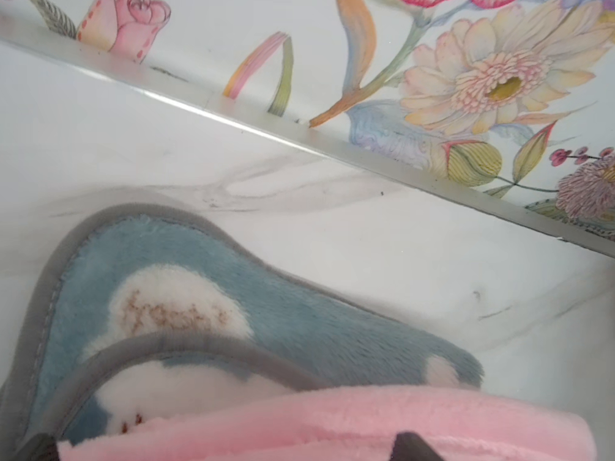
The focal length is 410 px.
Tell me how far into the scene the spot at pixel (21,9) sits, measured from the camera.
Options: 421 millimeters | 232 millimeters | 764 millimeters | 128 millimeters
232 millimeters

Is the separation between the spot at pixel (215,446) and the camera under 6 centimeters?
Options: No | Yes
No

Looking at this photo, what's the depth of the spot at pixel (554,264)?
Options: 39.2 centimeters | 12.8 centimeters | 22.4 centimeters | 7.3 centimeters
39.2 centimeters

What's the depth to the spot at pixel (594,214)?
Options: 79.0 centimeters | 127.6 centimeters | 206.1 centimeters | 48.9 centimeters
48.9 centimeters

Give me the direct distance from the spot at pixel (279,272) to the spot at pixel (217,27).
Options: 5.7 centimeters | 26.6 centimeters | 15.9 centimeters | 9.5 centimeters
15.9 centimeters

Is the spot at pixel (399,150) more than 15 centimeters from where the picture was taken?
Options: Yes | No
Yes

